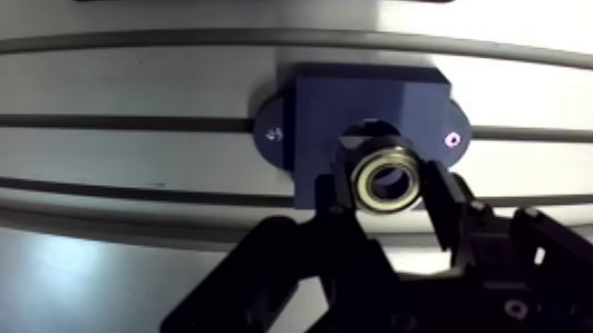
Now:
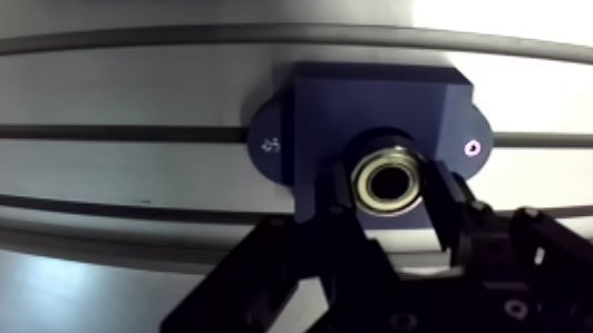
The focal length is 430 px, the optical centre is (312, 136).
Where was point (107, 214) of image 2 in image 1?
[123, 196]
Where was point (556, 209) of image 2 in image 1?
[533, 198]
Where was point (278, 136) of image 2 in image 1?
[280, 126]
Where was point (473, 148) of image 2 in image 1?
[453, 140]
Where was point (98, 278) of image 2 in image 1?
[113, 256]
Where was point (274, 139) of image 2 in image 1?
[277, 129]
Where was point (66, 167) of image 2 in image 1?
[87, 154]
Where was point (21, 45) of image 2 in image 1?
[47, 42]
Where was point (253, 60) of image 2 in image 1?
[259, 60]
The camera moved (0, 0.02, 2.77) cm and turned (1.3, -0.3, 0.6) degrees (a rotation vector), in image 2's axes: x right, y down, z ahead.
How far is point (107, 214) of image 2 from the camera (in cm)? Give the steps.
Match in image 1: (123, 196)
Lens distortion: too large to triangulate
Estimated depth ≈ 22.8 cm
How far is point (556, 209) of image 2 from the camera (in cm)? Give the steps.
Match in image 1: (533, 198)
Lens distortion: too large to triangulate
Estimated depth ≈ 23.0 cm
